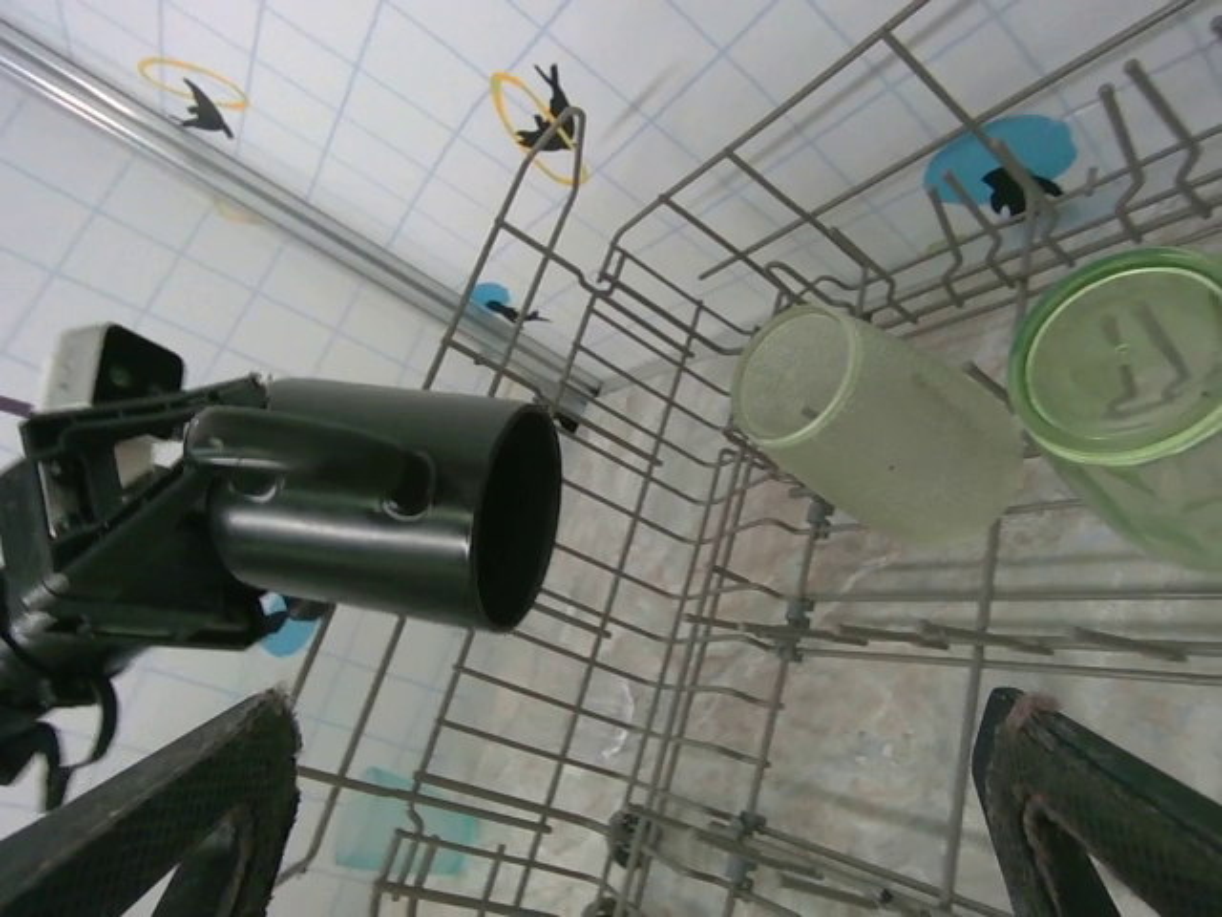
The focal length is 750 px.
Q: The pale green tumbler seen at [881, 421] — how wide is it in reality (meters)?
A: I'd put it at 0.068 m.
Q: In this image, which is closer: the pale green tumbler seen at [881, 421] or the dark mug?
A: The dark mug sits closer.
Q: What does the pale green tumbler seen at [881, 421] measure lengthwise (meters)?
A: Maybe 0.133 m.
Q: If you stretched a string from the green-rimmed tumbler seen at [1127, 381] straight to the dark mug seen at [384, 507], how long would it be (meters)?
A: It comes to 0.213 m.
